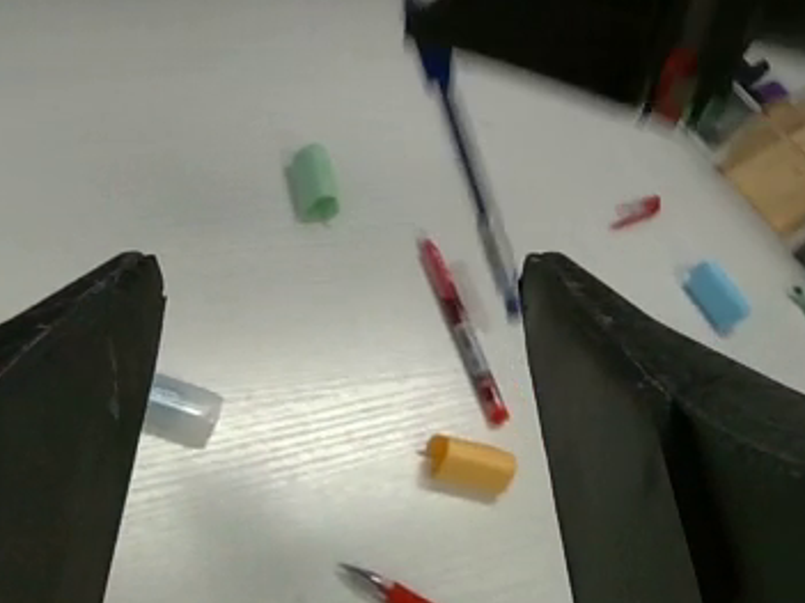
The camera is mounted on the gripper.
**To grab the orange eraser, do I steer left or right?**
Compared with the jaws, the orange eraser is off to the right.

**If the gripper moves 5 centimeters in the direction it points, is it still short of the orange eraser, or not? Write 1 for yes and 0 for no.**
1

